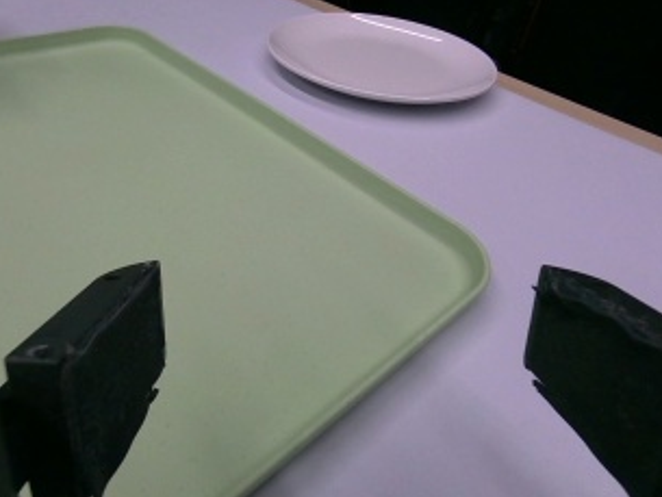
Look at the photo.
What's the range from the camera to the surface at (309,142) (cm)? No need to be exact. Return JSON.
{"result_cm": 29}
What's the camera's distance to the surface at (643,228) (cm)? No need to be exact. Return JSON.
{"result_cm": 29}
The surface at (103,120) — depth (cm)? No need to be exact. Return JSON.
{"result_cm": 30}
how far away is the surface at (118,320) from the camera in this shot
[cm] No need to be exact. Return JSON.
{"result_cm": 7}
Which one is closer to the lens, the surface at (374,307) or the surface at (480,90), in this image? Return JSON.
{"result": "surface at (374,307)"}
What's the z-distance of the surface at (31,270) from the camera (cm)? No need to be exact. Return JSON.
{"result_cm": 20}
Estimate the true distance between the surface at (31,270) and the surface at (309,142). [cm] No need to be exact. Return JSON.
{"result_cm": 17}
